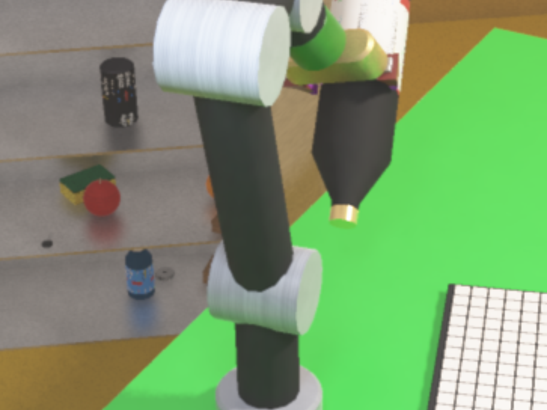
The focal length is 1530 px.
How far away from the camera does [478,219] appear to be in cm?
186.5

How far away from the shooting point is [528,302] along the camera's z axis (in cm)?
169.4

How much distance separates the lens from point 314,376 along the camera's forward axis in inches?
61.58

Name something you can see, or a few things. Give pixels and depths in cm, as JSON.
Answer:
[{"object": "keyboard", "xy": [493, 407], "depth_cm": 154.6}, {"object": "bottle", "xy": [362, 103], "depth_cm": 164.8}]

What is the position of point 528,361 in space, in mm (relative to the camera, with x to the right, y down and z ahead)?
(266, 163, 1603)

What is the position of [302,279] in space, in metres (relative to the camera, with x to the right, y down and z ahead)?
(0.027, 0.070, 1.429)

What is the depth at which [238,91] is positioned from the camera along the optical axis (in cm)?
122.0

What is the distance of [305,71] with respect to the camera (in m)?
1.622

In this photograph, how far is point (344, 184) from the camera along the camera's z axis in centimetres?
163.9

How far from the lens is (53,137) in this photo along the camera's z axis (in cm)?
290.6

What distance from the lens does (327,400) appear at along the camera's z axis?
1.583m

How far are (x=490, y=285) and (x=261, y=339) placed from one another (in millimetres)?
380
